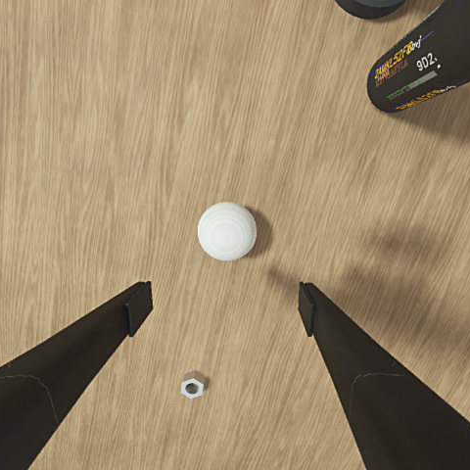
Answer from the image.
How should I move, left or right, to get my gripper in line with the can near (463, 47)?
right
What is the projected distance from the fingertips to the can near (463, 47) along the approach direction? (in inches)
about 1.1 in
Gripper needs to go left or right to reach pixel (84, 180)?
left
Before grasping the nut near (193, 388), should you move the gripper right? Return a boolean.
false
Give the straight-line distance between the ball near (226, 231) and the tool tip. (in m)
about 0.085 m
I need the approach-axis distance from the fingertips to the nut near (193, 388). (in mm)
about 134 mm
